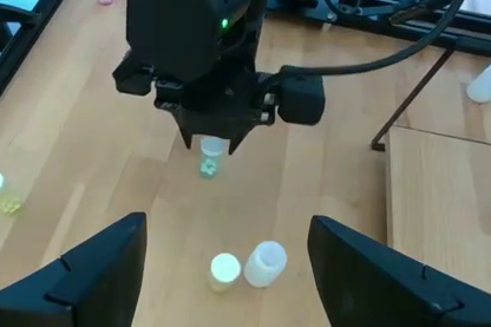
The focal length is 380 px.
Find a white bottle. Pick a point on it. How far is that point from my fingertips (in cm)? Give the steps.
Where the fingertips would meet: pixel (230, 233), depth ≈ 11.0 cm
White bottle: pixel (268, 259), depth ≈ 35.7 cm
Ahead = object depth − fingertip depth = 35.7 − 11.0 = 24.7 cm
Right of the fingertips ≈ 5.9 cm
Down from the fingertips ≈ 6.8 cm
Distance = √(ahead² + right² + down²) = √(24.7² + 5.9² + 6.8²) = 26.3 cm
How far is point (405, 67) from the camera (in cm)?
57.1
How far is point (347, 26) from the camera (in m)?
0.605
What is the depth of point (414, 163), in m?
0.435
